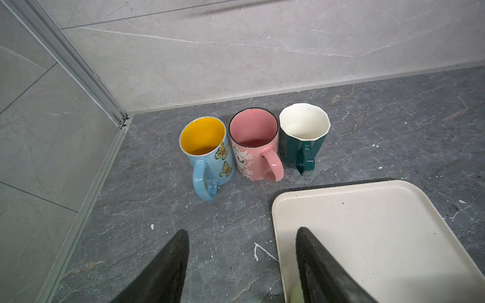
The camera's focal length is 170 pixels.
hey, in this photo is the tray @ [378, 224] on the left or right side of the blue handle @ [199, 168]?
right

From the camera's view, does the mug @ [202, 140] sit left or right of the gripper?
left

Direction in the image for moving the blue handle to the tray @ [378, 224]? Answer up or down.
down

The mug stays where it is. Does the tray @ [378, 224] need to move up or down in the image to get there?
up

